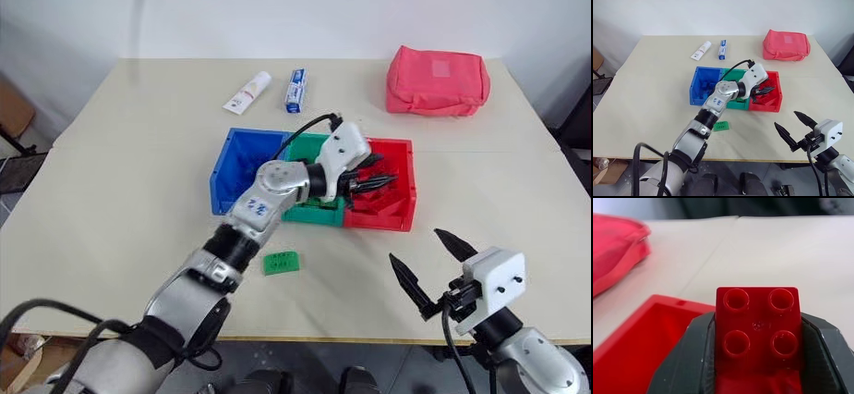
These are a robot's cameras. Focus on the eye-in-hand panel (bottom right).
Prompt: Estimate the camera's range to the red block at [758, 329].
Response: 8.7 cm

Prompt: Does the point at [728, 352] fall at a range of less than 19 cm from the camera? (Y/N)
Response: Y

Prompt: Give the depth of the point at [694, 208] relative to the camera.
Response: 88.7 cm

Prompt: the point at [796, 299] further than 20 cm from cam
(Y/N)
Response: N

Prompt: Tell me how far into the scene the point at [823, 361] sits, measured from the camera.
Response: 6.4 cm

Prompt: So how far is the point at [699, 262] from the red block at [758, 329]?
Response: 38.4 cm

